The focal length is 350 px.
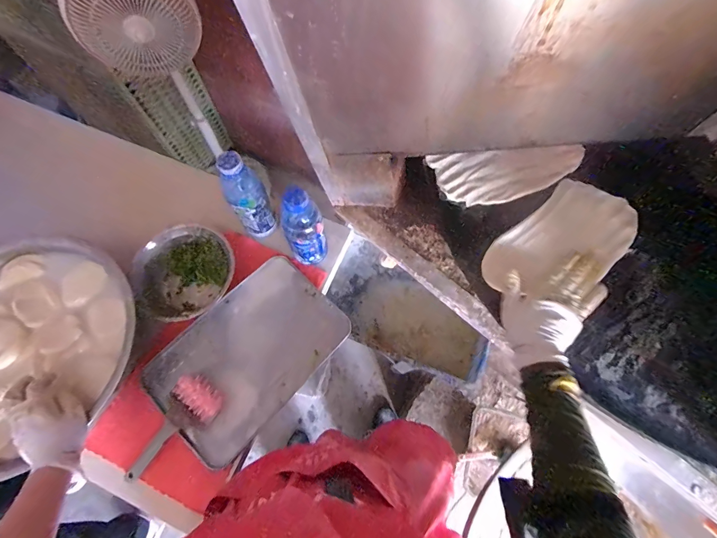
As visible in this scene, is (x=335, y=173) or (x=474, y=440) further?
(x=474, y=440)

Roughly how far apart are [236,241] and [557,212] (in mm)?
588

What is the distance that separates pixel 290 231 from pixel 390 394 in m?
0.926

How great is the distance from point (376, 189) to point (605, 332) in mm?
403

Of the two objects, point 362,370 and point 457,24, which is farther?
point 362,370

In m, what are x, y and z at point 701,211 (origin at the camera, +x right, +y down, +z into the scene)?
(0.458, -0.077, 0.460)

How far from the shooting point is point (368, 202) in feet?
2.095

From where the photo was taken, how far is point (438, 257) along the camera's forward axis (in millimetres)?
612

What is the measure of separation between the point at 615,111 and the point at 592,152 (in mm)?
156

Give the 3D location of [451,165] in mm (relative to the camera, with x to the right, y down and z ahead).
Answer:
(153, -170, 567)

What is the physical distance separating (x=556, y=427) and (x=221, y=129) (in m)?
1.562

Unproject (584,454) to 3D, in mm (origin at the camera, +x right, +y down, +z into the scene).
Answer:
(232, 191, 355)

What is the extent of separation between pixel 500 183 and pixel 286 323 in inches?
17.93

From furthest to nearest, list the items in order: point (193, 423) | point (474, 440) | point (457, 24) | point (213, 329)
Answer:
1. point (474, 440)
2. point (213, 329)
3. point (193, 423)
4. point (457, 24)

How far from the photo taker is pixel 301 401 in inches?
50.94

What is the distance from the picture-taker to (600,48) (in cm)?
31.3

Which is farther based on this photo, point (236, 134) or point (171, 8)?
point (236, 134)

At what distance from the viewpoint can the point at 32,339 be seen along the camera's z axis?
1.873 feet

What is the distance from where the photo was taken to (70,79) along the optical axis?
1.115 m

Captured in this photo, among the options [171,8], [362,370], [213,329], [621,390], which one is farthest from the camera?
[362,370]

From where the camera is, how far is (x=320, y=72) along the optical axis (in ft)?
1.095

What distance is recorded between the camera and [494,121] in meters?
0.406

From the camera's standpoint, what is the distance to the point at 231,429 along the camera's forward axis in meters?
0.600
